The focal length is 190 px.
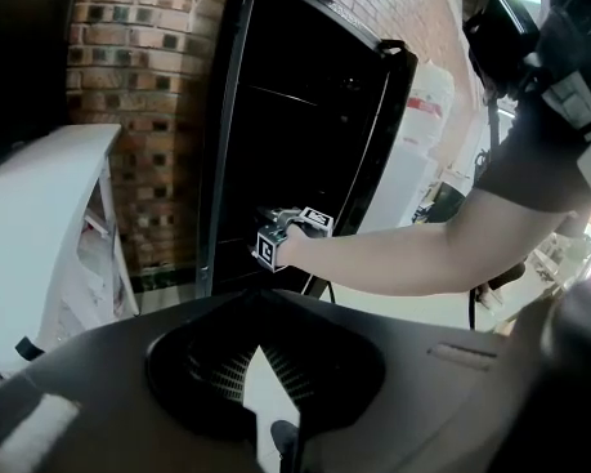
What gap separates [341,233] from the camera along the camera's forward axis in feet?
1.83

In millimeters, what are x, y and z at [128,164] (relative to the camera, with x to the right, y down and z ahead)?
(-497, -201, 421)

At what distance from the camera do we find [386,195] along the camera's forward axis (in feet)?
3.47

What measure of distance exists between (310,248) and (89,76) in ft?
2.22

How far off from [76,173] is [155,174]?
426mm

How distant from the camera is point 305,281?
708 millimetres

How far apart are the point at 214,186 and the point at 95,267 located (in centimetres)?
31.8

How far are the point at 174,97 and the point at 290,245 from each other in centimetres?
51.9

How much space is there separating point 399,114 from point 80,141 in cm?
67.1

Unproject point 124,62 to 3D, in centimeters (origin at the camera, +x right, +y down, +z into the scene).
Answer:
(-41.9, -42.8, 24.4)

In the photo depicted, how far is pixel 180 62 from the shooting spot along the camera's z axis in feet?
1.10

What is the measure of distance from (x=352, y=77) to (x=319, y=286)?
63.5 cm

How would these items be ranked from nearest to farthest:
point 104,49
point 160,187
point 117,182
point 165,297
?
1. point 104,49
2. point 117,182
3. point 160,187
4. point 165,297

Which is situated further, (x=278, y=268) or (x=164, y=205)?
(x=164, y=205)

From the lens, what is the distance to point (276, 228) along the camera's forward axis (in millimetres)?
379

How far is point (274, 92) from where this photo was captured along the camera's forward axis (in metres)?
0.29

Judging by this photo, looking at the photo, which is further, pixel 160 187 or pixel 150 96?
pixel 160 187

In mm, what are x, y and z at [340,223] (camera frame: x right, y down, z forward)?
(125, -34, 545)

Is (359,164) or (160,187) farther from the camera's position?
(160,187)

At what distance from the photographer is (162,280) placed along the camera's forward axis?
0.79 m

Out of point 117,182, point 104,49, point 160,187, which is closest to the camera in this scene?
point 104,49

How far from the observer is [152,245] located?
648mm

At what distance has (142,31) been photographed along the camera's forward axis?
21.8 centimetres
